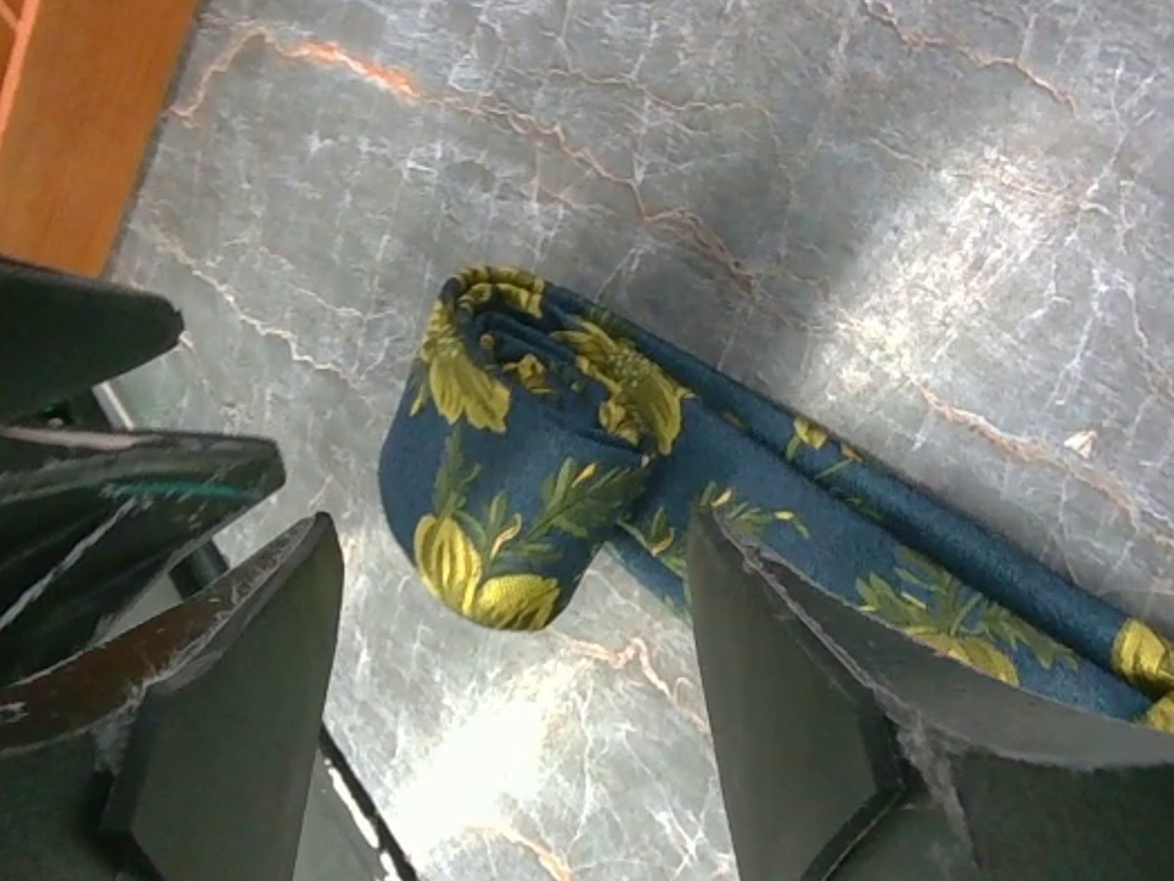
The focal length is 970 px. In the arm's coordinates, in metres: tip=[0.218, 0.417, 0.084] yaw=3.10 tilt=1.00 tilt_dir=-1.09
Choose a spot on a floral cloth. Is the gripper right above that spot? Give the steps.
Floral cloth: pixel (571, 434)
Going straight down, the gripper lands at: (702, 494)
Offset right in the picture ~ -0.009 m
Offset up in the picture ~ 0.014 m
Picture right, in the arm's axes = (cos(yaw), sin(yaw)) = (cos(3.10), sin(3.10)) = (-0.999, 0.042)
Picture up, in the arm's axes = (-sin(yaw), cos(yaw)) = (-0.042, -0.999)
Move = offset right * picture right + offset up * picture up = -0.009 * (-0.999, 0.042) + 0.014 * (-0.042, -0.999) = (0.008, -0.014) m
New position = tip + move = (0.218, 0.417) + (0.008, -0.014) = (0.226, 0.403) m
Distance to move = sqrt(0.008**2 + (-0.014)**2) = 0.016 m
Lined up (within 0.02 m)? 0.016 < 0.02, so yes
